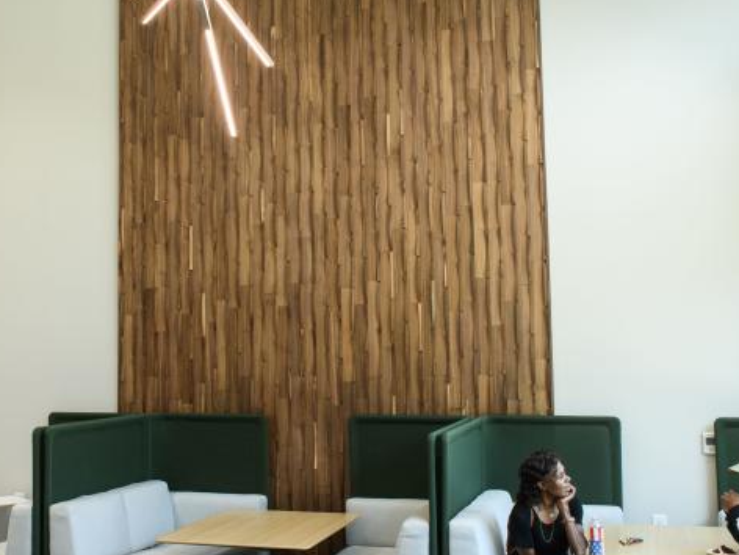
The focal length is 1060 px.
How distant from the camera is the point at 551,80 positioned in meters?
6.80

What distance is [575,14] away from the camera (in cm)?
679

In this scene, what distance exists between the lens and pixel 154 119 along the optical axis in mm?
7401

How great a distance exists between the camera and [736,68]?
21.7 feet

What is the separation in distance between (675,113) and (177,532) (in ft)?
12.7

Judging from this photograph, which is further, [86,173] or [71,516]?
[86,173]

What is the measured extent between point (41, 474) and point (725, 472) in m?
3.90

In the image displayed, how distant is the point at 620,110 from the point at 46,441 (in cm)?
396

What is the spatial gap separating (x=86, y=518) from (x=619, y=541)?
9.34 feet

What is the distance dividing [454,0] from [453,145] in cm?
94

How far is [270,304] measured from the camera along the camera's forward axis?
7.12 meters

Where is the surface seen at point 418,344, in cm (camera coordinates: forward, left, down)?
(688, -30, 42)

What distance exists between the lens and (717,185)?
659cm

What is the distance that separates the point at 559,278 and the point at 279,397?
196 cm

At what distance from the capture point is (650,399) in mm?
6604

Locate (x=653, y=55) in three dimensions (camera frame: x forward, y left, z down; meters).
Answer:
(6.70, -1.72, -1.36)

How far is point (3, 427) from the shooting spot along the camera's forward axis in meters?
7.55

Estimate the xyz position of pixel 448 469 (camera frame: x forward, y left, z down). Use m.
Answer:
(5.49, -0.39, 0.97)

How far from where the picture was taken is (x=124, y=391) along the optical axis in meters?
7.36

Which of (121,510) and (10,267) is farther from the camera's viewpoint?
(10,267)
